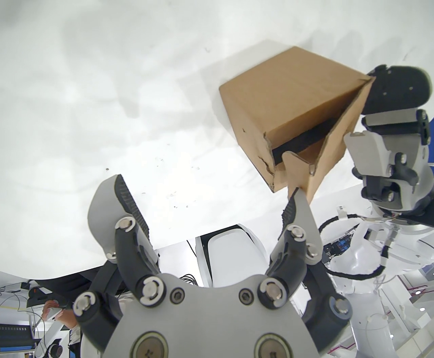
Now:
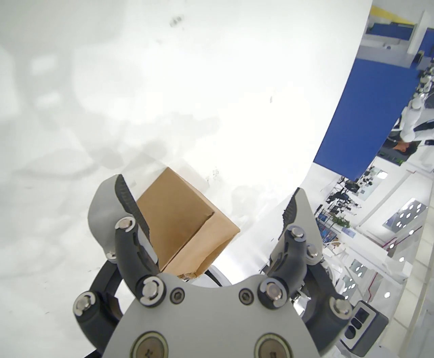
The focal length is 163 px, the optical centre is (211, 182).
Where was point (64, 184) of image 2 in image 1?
[229, 61]
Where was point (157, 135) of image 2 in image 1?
[312, 44]
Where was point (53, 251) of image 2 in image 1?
[184, 130]
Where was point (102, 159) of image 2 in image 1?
[266, 48]
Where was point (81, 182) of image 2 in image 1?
[240, 66]
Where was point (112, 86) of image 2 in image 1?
out of view
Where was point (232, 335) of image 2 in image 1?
on the gripper
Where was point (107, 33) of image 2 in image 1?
out of view
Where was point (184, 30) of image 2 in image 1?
out of view
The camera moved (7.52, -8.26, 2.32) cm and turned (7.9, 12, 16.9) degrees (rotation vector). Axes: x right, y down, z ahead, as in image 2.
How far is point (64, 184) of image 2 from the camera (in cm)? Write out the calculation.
In image 1: (229, 61)
Lens distortion: too large to triangulate
Depth by eye ≈ 12.3 cm
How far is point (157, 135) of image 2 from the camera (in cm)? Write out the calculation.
In image 1: (312, 44)
Lens distortion: too large to triangulate
Depth by eye ≈ 15.2 cm
